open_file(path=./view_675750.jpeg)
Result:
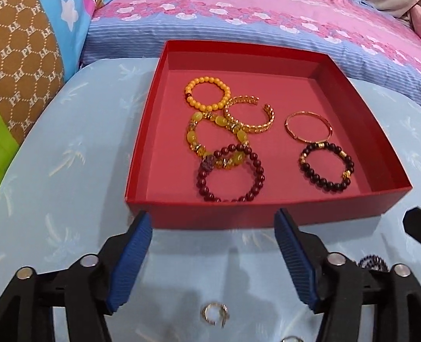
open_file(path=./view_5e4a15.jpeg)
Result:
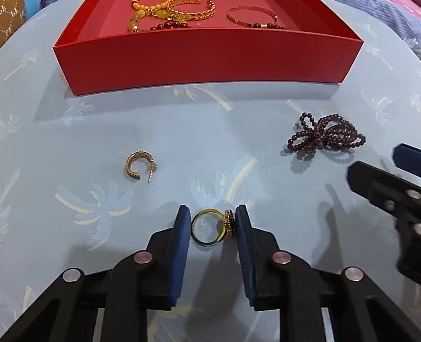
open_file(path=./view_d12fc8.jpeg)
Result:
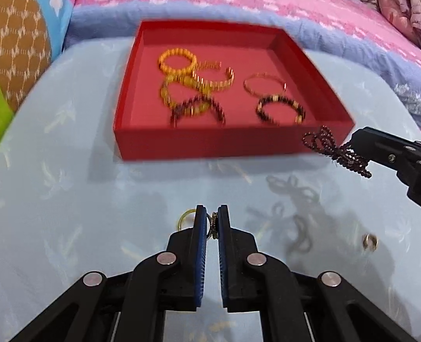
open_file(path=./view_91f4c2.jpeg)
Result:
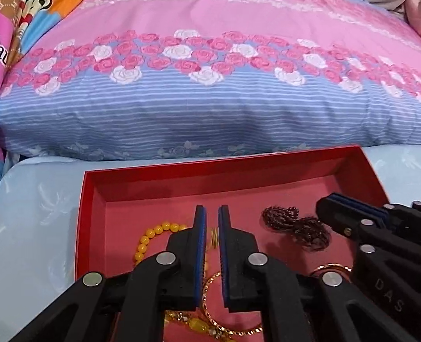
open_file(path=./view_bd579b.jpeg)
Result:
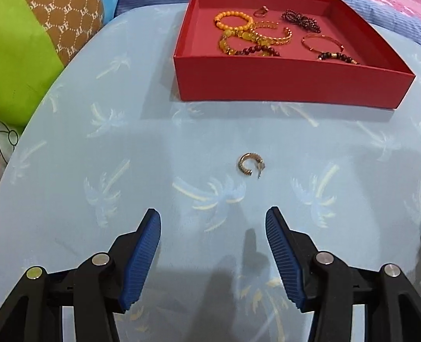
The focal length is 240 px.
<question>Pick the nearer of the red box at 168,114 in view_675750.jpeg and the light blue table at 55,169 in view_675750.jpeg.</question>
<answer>the light blue table</answer>
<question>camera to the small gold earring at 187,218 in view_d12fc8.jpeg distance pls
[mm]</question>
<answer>~202 mm</answer>
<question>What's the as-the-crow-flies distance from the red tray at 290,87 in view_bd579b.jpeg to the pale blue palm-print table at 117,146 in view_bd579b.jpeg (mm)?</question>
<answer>~156 mm</answer>
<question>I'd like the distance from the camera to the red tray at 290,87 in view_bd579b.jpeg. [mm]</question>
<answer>~193 mm</answer>
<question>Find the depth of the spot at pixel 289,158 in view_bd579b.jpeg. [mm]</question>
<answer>~180 mm</answer>
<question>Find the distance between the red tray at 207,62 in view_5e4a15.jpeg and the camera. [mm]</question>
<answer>~157 mm</answer>
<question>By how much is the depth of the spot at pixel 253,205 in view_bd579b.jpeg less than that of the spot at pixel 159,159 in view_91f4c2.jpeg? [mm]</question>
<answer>110 mm</answer>
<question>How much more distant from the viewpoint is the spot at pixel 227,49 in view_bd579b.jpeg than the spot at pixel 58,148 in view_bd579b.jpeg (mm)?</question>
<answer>~59 mm</answer>
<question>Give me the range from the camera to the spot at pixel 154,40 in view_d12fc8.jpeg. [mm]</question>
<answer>~340 mm</answer>
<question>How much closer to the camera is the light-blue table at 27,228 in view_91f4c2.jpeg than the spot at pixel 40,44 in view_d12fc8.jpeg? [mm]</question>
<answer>85 mm</answer>
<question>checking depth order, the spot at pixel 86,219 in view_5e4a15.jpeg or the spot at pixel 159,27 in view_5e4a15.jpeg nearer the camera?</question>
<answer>the spot at pixel 86,219 in view_5e4a15.jpeg</answer>
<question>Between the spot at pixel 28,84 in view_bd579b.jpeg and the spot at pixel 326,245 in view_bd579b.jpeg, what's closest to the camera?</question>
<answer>the spot at pixel 326,245 in view_bd579b.jpeg</answer>
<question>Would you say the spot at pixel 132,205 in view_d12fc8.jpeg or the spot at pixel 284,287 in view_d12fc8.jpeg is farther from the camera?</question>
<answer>the spot at pixel 132,205 in view_d12fc8.jpeg</answer>
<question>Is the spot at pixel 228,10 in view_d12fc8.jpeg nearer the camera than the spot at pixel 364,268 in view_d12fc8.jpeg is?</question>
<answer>no</answer>
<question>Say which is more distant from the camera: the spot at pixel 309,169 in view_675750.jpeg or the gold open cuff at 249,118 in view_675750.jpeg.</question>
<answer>the gold open cuff at 249,118 in view_675750.jpeg</answer>
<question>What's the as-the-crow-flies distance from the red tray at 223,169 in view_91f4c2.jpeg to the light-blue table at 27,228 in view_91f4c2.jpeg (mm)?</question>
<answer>~195 mm</answer>
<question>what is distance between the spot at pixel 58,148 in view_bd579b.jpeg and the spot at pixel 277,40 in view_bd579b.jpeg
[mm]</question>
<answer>~275 mm</answer>
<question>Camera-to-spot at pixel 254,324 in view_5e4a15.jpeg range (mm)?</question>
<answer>~105 mm</answer>
